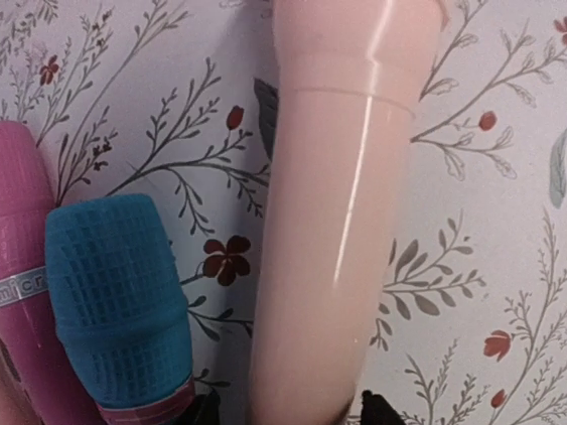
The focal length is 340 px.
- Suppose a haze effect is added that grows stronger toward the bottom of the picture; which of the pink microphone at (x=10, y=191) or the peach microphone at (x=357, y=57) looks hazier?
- The pink microphone
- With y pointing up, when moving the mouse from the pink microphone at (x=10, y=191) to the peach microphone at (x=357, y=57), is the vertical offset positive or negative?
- Positive
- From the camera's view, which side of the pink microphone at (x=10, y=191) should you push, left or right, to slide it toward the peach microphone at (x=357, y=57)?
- Left
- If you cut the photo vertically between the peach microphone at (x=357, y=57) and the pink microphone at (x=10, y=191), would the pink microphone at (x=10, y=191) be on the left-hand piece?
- Yes
